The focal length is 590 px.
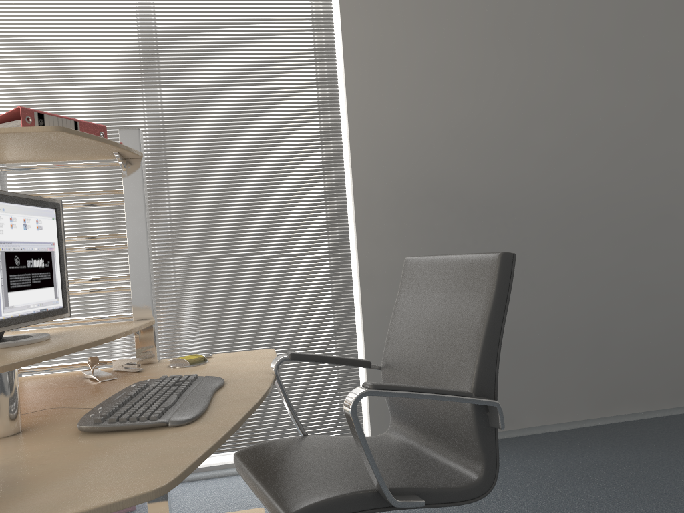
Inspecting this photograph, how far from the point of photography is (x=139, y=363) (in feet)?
6.86

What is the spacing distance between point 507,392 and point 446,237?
0.92 meters

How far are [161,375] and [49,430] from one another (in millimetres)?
562

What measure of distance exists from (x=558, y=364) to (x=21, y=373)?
8.69ft

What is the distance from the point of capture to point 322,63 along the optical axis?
10.3ft

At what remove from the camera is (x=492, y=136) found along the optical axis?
324 centimetres

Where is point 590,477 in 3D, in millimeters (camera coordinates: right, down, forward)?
(1096, 978, 2616)

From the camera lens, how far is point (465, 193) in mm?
3216

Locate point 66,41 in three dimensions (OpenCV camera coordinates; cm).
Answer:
(-136, -106, 292)

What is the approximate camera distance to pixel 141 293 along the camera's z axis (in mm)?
2092

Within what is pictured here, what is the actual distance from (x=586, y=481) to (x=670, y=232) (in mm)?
1639

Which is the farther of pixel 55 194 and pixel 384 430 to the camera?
pixel 384 430

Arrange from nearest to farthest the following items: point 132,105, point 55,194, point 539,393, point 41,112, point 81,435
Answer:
point 81,435, point 41,112, point 55,194, point 132,105, point 539,393

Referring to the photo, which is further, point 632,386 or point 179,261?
point 632,386

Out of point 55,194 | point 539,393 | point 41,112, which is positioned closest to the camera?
point 41,112

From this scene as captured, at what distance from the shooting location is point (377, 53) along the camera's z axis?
313 centimetres

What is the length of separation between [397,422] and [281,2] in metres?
2.30

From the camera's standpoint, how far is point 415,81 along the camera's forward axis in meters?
3.17

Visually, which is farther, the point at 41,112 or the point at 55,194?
the point at 55,194

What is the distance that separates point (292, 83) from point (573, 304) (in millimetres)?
1969

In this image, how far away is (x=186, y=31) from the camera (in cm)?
302

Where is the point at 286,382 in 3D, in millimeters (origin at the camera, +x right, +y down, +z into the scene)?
(-292, 660, 3106)

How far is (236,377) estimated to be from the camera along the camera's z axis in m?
1.73
